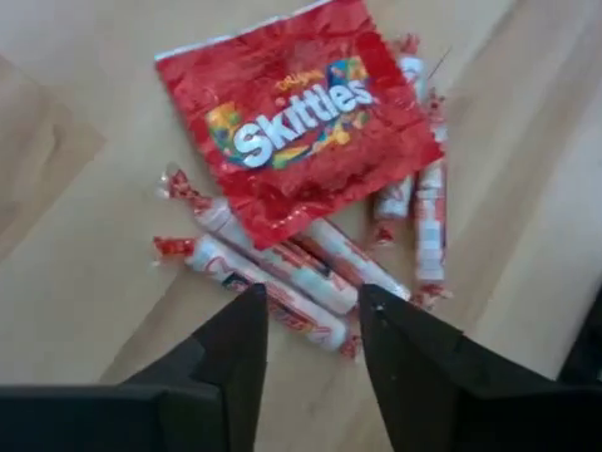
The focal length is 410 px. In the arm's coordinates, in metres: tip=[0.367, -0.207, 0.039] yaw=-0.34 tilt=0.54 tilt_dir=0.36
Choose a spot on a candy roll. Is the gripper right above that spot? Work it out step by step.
Candy roll: pixel (208, 256)
Where the gripper would land: (260, 282)
Offset right in the image: about -0.021 m
Offset up in the image: about 0.011 m
Image right, in the arm's axes = (cos(yaw), sin(yaw)) = (cos(-0.34), sin(-0.34)) = (0.943, -0.333)
Image up, in the arm's axes = (-sin(yaw), cos(yaw)) = (0.333, 0.943)
Move = offset right * image right + offset up * image up = -0.021 * (0.943, -0.333) + 0.011 * (0.333, 0.943) = (-0.016, 0.017) m
Goal = tip + move = (0.367, -0.207) + (-0.016, 0.017) = (0.351, -0.190) m
Length of the move = sqrt((-0.016)^2 + 0.017^2) = 0.023 m
Lined up (within 0.02 m)? 0.023 >= 0.02, so no
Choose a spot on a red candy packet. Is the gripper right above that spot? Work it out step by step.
Red candy packet: pixel (292, 93)
Where the gripper would land: (260, 282)
Offset right in the image: about 0.008 m
Offset up in the image: about 0.065 m
Image right, in the arm's axes = (cos(yaw), sin(yaw)) = (cos(-0.34), sin(-0.34)) = (0.943, -0.333)
Image up, in the arm's axes = (-sin(yaw), cos(yaw)) = (0.333, 0.943)
Move = offset right * image right + offset up * image up = 0.008 * (0.943, -0.333) + 0.065 * (0.333, 0.943) = (0.029, 0.059) m
Goal = tip + move = (0.367, -0.207) + (0.029, 0.059) = (0.396, -0.148) m
Length of the move = sqrt(0.029^2 + 0.059^2) = 0.066 m
Lined up (within 0.02 m)? 0.066 >= 0.02, so no
